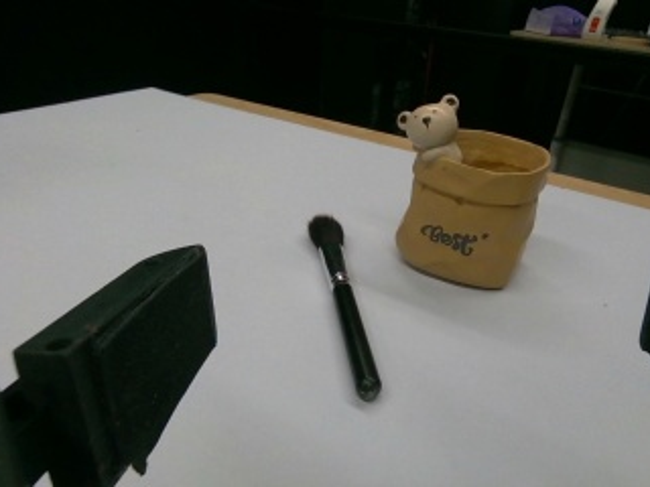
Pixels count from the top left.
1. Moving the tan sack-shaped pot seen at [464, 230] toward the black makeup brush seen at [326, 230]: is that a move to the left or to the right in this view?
left
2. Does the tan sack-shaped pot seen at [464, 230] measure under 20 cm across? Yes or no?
yes
